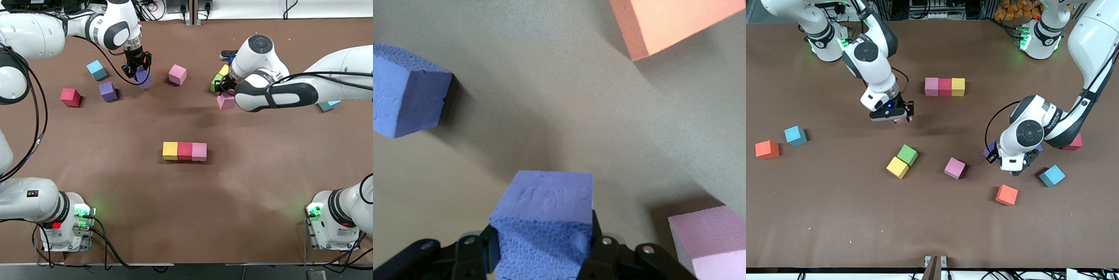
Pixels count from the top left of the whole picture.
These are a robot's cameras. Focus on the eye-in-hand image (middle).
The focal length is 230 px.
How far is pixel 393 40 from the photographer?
219 mm

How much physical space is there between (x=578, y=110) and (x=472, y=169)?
0.434 ft

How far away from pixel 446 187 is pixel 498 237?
0.517 feet

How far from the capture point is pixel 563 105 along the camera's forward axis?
0.718ft

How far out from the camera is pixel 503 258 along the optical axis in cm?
13.4

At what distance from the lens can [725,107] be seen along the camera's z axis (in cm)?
20.4

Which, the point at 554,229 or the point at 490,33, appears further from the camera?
the point at 490,33

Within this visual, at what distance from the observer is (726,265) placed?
18.4cm

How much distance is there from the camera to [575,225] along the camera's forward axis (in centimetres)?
12.0

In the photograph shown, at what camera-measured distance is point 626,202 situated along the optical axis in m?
0.240

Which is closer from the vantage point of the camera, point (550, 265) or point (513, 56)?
point (550, 265)

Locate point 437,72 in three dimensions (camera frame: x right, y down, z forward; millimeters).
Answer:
(-109, -62, 198)

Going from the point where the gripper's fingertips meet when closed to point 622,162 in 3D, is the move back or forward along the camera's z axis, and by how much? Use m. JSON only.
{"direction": "forward", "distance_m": 0.064}

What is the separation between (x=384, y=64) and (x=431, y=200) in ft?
0.533

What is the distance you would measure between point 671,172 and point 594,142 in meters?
0.084

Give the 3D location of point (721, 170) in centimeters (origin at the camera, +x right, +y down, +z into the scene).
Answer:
(15.8, 2.8, 22.1)

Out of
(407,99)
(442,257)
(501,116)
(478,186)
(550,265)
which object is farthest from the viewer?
(478,186)

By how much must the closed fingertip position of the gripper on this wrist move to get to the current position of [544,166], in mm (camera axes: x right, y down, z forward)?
(-7, -36, 75)

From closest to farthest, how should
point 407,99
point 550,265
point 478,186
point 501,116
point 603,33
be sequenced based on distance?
point 550,265, point 407,99, point 603,33, point 501,116, point 478,186

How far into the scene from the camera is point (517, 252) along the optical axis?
0.429 feet

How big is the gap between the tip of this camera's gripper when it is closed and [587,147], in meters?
0.093

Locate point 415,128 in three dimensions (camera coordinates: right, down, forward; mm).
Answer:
(-133, -13, 203)

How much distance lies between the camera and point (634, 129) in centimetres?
21.8

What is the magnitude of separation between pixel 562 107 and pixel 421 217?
22.2 centimetres

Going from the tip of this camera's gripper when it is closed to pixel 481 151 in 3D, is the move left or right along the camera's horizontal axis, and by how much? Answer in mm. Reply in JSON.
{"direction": "left", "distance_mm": 76}

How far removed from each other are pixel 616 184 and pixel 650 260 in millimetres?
139

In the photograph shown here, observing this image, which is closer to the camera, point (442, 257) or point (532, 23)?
point (442, 257)
